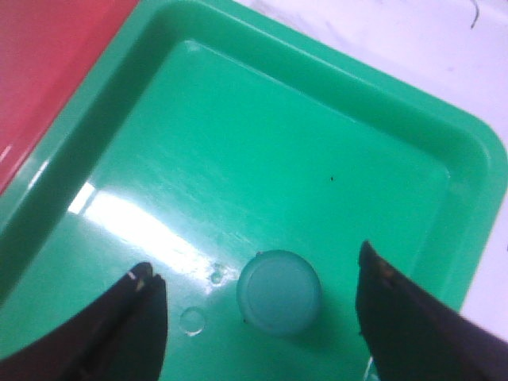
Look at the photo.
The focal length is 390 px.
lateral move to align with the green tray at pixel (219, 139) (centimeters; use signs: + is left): +2.7
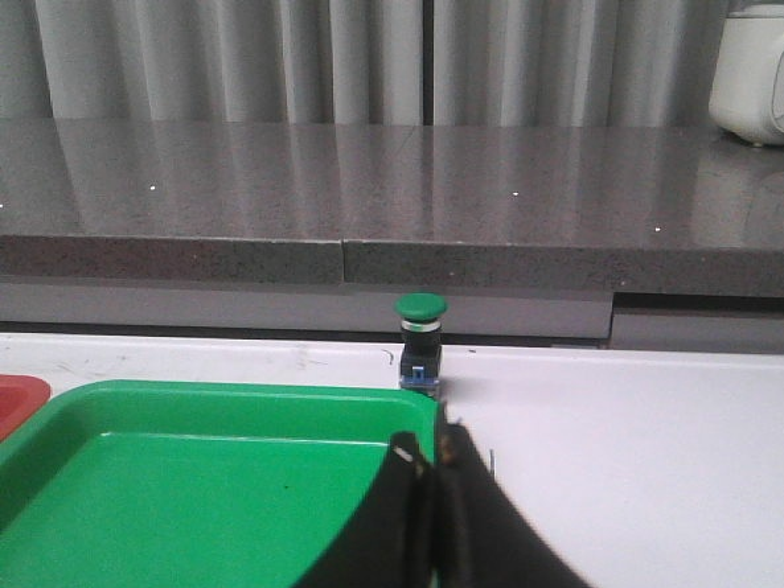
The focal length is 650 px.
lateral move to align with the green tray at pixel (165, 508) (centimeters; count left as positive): +15.0
